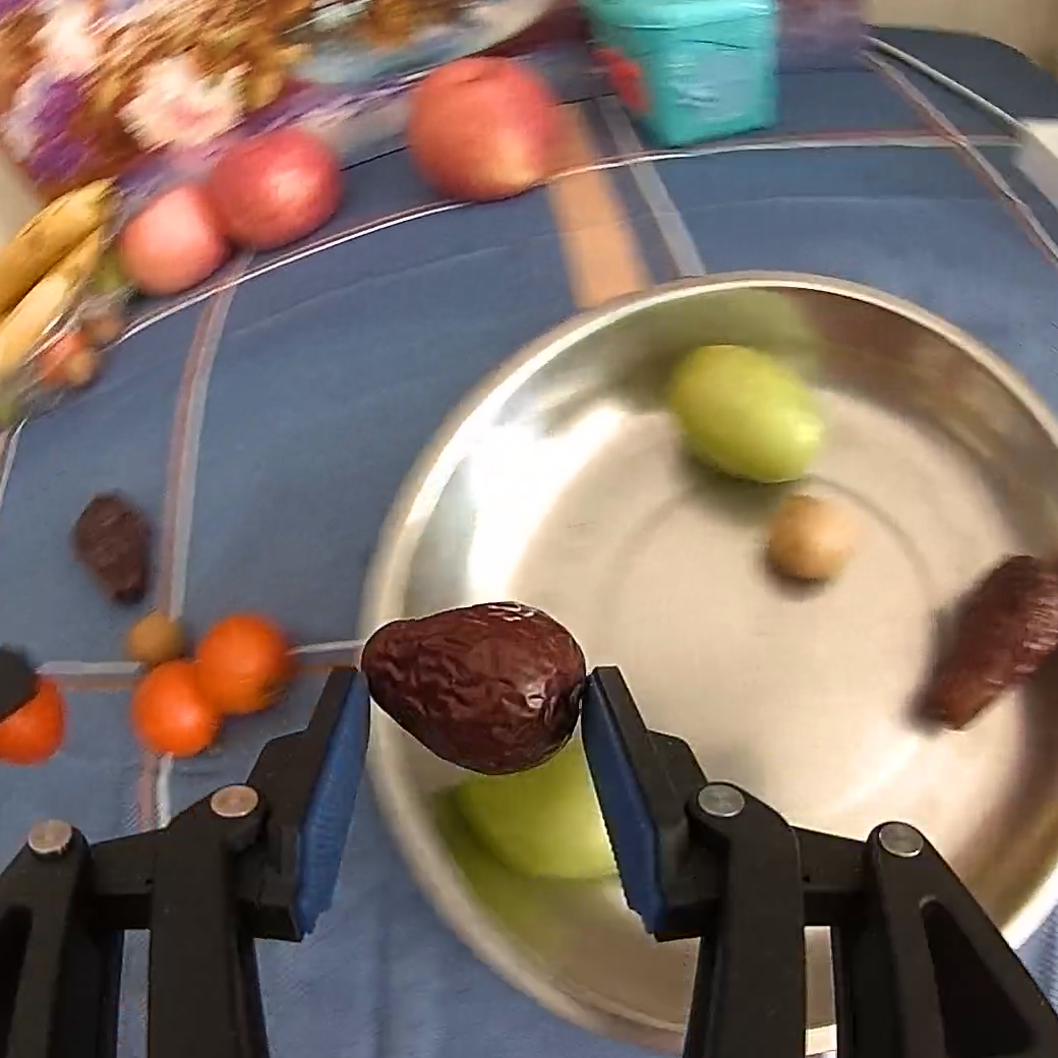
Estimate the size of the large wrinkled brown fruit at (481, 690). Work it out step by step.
Physical size ≈ 3.9 cm
Edges: (383, 708), (585, 673)
Size in the image = √((585 − 383)² + (708 − 673)²) = 205 px
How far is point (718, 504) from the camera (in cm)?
19.1
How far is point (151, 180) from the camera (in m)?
0.345
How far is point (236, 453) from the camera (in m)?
0.269
